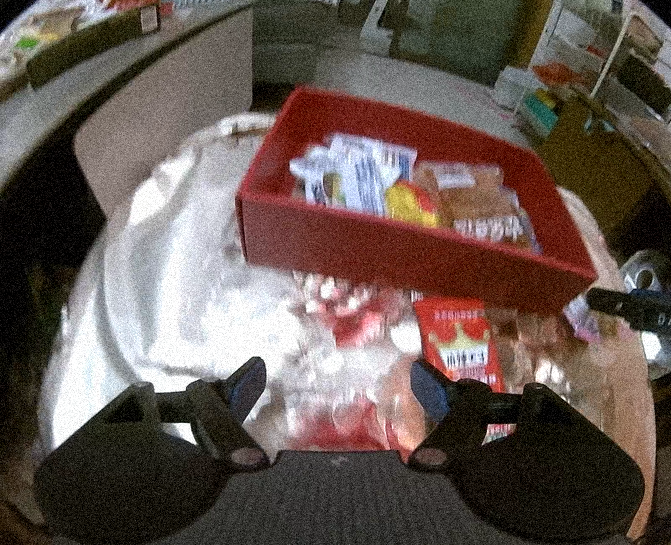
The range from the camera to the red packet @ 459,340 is 216 mm.
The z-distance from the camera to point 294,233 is 198 mm.
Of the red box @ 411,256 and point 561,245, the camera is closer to the red box @ 411,256.
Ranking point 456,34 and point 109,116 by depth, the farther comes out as point 456,34.
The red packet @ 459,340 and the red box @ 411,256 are 72 mm apart.
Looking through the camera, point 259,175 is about 203 mm away.
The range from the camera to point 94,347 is 176 mm.
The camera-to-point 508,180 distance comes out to 332 mm.
